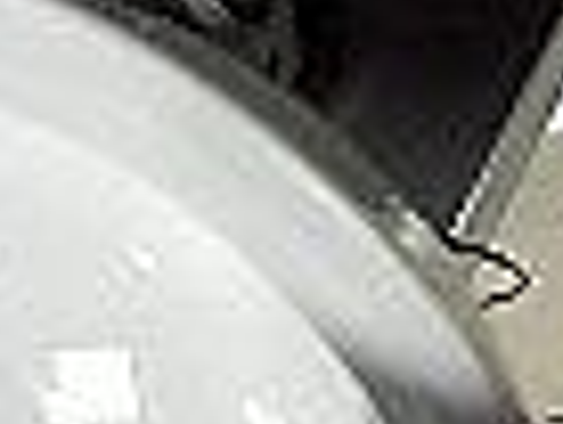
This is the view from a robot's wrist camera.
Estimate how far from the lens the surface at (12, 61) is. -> 9.9 cm
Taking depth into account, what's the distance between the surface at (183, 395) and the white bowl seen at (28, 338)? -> 3.3 cm
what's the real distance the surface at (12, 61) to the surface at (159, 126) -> 2.2 cm
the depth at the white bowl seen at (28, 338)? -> 15.2 cm
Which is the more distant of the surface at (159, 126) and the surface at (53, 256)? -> the surface at (53, 256)
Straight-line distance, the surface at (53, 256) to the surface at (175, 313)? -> 2.6 cm
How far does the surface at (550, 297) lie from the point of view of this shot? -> 72.7 cm
